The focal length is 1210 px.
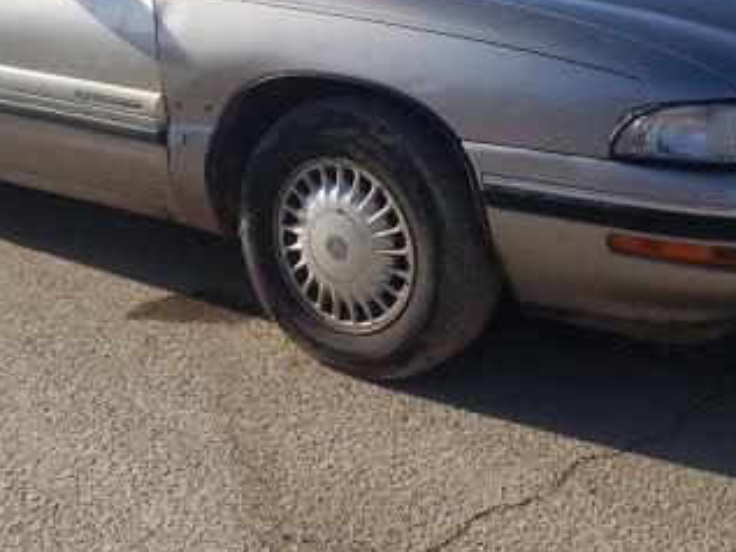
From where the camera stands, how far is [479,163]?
2.95 m

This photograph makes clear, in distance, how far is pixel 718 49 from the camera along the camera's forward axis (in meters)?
2.81

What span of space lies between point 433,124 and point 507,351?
869mm

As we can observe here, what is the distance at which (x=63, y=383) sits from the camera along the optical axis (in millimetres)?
3401

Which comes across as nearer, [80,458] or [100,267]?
[80,458]

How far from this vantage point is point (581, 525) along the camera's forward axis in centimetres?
273

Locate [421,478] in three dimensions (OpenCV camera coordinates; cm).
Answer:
(12, 48, 292)

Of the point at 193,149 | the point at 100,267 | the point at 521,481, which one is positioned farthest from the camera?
the point at 100,267

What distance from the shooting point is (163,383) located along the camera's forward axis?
341 centimetres

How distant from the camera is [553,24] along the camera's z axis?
2865 millimetres

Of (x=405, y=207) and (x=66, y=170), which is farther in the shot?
(x=66, y=170)

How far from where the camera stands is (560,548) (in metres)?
2.64

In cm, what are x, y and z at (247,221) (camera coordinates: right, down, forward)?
(-35, -16, 349)

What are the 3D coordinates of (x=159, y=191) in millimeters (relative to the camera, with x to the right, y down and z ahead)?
(-640, -259, 3674)

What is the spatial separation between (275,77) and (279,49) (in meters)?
0.08

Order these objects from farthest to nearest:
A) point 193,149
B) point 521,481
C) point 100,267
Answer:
1. point 100,267
2. point 193,149
3. point 521,481

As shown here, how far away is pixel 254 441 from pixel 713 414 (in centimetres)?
120

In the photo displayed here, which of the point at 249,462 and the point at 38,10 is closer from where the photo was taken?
the point at 249,462

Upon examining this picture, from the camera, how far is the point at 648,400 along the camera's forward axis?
333cm

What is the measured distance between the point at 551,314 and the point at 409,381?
1.70 ft

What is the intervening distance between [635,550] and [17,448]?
151cm

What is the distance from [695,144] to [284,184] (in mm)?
1168

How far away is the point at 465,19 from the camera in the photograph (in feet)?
9.65
